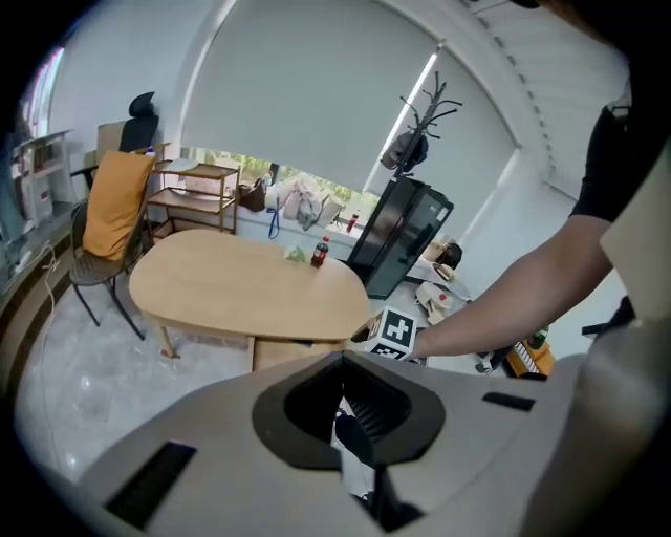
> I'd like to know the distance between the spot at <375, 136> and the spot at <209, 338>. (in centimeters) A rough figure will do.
190 cm
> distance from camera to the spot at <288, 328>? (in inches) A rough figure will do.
19 in
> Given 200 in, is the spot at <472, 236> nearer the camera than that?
Yes
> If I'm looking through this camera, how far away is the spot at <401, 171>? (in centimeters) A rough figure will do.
89 cm
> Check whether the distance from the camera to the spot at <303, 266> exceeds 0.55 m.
Yes
